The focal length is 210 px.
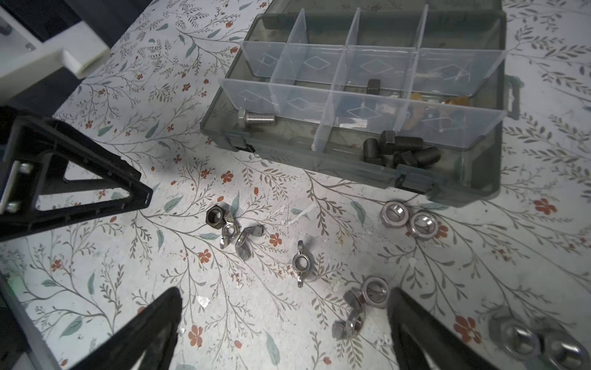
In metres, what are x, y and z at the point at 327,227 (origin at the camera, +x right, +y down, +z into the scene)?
(0.047, 0.048, 0.225)

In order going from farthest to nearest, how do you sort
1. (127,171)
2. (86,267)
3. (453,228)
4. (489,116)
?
(86,267) > (127,171) > (453,228) > (489,116)

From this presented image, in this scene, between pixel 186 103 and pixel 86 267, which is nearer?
pixel 86 267

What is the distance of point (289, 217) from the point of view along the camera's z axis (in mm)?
239

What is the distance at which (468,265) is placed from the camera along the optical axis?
0.185m

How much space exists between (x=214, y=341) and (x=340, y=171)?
20.8 cm

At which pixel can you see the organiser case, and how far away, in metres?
(319, 162), 0.216 metres

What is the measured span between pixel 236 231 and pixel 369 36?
0.297m

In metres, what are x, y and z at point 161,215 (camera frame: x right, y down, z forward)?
(-0.167, 0.045, 0.282)

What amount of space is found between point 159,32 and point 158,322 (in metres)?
0.566

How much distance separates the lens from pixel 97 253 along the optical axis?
0.284 m

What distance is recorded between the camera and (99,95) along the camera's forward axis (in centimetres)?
42.2

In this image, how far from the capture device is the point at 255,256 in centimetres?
23.3

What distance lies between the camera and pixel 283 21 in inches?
12.03

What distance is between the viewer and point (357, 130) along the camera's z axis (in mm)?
257

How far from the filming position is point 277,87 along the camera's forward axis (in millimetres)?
235

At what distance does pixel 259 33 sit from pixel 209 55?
0.397 feet
